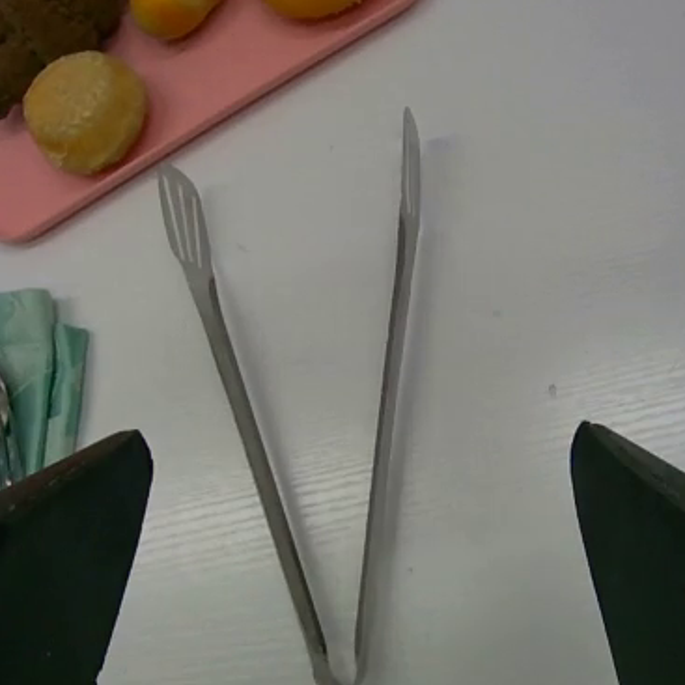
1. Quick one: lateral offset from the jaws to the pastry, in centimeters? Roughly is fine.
left 18 centimetres
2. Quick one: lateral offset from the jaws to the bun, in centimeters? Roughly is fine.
left 15 centimetres
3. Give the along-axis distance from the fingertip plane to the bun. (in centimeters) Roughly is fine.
roughly 27 centimetres
